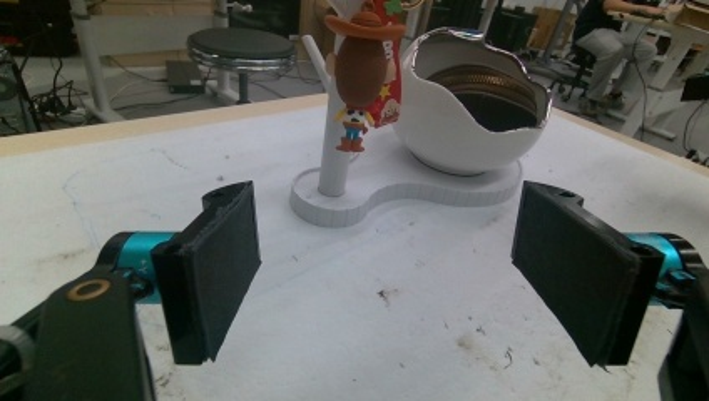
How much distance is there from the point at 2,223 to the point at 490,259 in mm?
306

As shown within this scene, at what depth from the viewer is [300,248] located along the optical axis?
0.23 m

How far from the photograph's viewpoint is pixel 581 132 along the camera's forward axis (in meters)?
0.52

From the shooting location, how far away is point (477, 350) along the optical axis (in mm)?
192

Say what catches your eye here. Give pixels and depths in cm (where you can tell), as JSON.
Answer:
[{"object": "flat white stand", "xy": [382, 179], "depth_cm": 29.3}, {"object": "cracked eggshell", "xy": [469, 109]}, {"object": "white post", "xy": [331, 151]}]

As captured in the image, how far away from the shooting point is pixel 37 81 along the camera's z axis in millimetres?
1715

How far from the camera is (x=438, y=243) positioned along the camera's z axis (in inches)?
10.24

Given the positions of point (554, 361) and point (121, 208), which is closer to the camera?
point (554, 361)

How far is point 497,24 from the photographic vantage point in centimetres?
351.0

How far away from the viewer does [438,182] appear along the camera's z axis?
301mm

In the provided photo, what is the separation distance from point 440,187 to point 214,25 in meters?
1.79

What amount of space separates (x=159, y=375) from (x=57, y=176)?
0.18 metres

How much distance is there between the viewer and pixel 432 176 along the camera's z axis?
1.017ft

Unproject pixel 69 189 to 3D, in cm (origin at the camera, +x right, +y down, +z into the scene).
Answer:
(-19.3, -0.8, 24.3)

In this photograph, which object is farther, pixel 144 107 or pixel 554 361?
pixel 144 107

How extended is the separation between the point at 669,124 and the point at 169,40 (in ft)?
10.82

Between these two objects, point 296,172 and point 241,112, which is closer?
point 296,172

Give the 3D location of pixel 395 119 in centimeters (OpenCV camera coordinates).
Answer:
(2.7, -5.5, 24.4)
